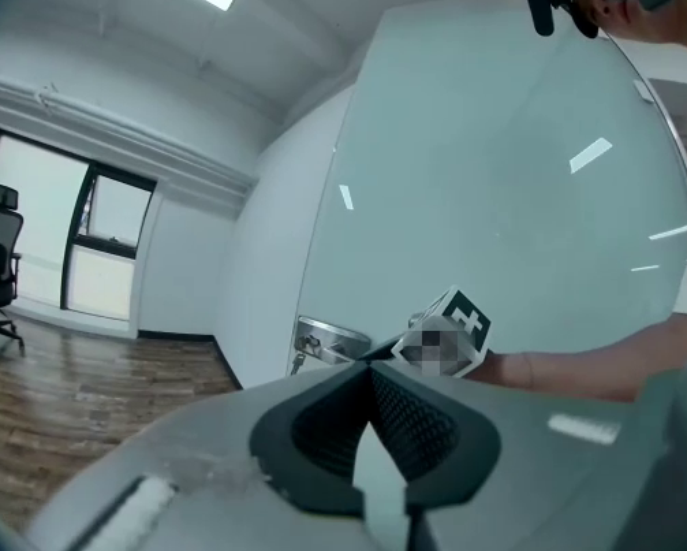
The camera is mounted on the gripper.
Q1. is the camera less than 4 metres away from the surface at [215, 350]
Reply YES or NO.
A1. YES

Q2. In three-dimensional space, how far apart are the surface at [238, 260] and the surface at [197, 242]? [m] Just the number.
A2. 0.59

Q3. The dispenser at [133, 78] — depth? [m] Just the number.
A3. dispenser not found

